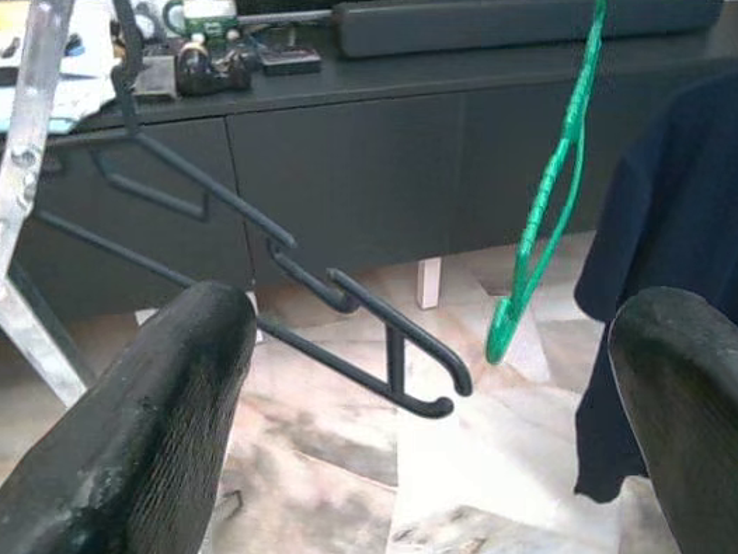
What's the depth to the surface at x=681, y=313?
roughly 3.3 inches
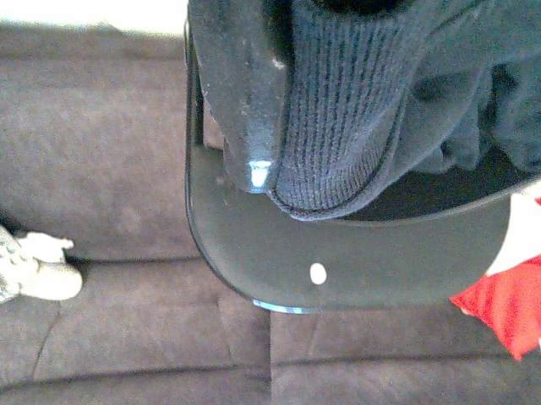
What's the depth to the surface at x=450, y=320?
roughly 38.4 inches
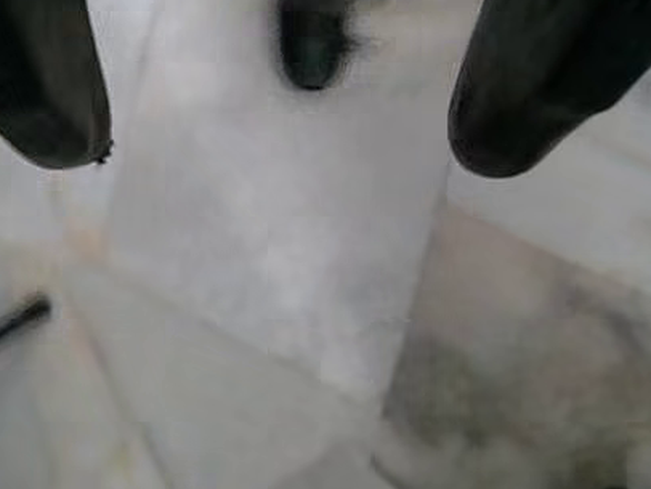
What's the depth to the surface at x=602, y=343?
roughly 27.1 inches
